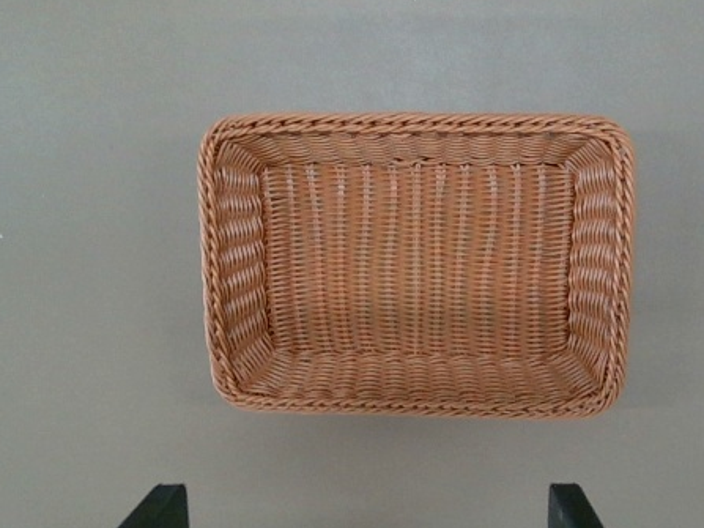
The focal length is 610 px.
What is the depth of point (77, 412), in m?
0.590
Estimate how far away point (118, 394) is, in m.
0.586
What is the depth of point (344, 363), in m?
0.564
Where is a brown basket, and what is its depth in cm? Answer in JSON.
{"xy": [422, 264], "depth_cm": 54.9}
